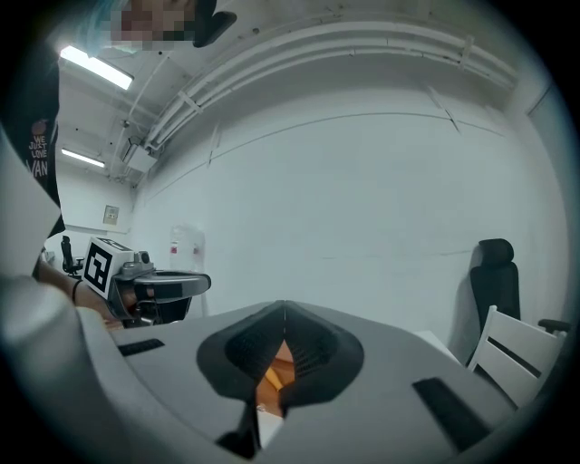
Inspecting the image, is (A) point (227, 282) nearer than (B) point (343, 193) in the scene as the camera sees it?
No

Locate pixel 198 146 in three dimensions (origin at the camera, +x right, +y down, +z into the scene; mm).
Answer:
(-1230, -1167, 1483)

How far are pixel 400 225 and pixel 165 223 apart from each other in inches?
99.84

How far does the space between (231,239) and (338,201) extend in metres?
0.838

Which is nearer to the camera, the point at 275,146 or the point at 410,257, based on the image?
the point at 410,257

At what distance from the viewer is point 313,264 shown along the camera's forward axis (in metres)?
0.807

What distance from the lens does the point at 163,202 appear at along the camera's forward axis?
1.658 m

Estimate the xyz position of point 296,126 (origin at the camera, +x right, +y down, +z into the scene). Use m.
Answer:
(0.061, -0.884, 0.978)

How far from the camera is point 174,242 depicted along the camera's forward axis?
3.190 ft

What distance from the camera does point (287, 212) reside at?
0.906 meters

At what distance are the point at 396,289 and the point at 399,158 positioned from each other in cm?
81.4

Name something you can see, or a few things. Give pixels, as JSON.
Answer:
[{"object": "box", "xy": [275, 373]}]

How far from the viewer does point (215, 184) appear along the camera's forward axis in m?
1.213

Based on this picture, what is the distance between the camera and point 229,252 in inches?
40.89

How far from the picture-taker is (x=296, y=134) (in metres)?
0.964

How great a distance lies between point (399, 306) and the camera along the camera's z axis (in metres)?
0.597

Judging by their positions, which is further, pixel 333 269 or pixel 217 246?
pixel 217 246

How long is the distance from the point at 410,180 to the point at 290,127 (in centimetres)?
99.8
